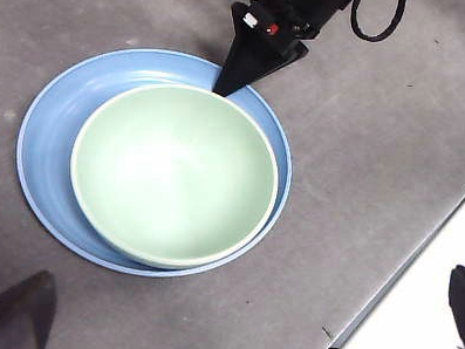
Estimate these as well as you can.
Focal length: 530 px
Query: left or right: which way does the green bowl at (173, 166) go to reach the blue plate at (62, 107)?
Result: left
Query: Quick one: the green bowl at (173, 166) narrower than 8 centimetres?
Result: no
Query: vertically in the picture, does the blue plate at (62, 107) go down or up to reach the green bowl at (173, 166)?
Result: down
